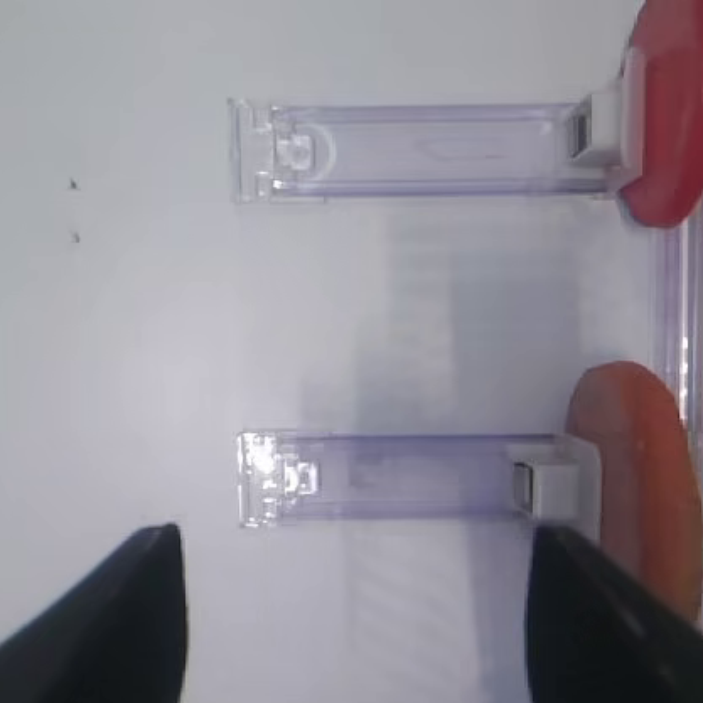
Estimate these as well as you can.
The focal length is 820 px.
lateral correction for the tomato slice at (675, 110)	Right
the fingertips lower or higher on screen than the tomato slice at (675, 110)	Lower
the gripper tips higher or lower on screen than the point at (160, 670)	Higher
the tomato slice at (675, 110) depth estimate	0.26m
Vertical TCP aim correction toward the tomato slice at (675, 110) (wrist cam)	Up
